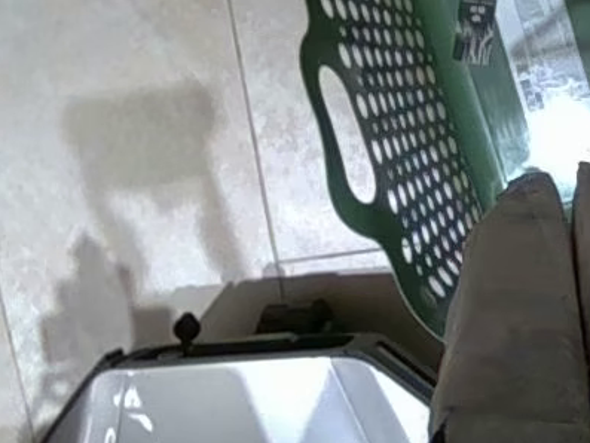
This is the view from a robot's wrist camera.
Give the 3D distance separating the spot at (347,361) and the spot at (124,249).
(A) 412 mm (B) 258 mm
(A)
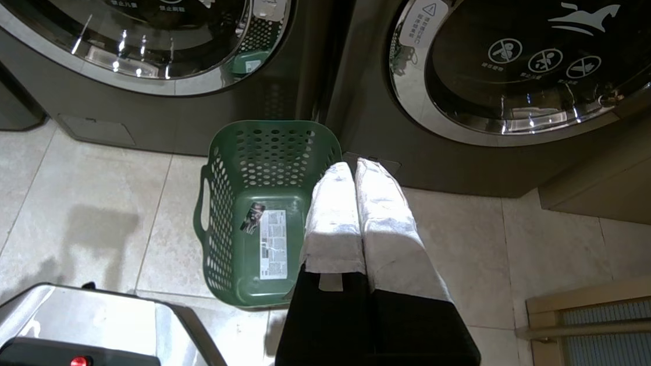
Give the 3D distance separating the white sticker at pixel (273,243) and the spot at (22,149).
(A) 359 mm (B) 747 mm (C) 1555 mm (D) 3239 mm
(B)
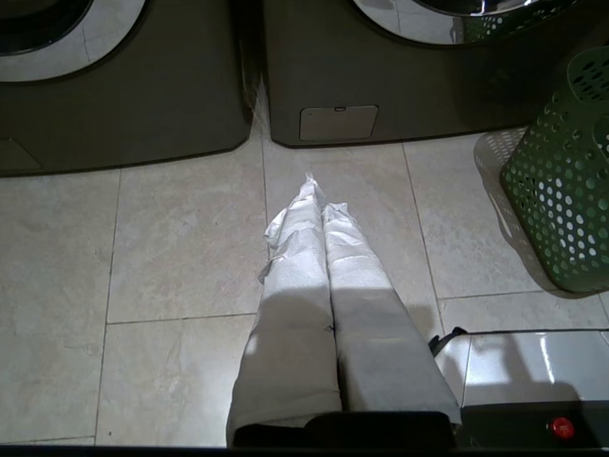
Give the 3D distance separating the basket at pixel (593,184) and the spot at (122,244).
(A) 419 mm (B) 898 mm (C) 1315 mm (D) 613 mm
(B)
